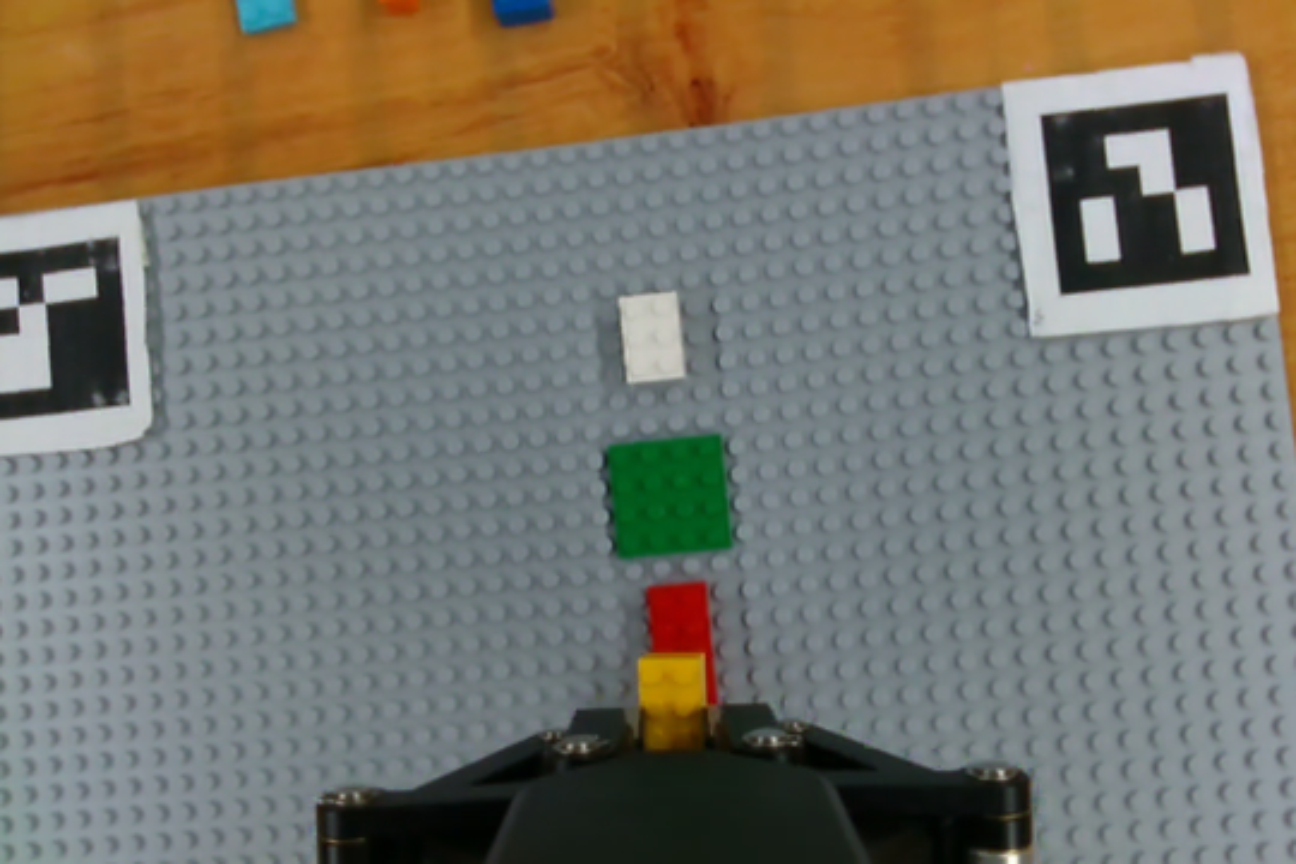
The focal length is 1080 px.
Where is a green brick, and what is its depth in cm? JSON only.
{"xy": [668, 495], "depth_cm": 29.8}
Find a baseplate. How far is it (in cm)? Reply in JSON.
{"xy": [296, 598], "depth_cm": 30.7}
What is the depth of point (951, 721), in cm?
28.9
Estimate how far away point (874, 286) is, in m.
0.30
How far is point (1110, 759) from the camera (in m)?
0.29
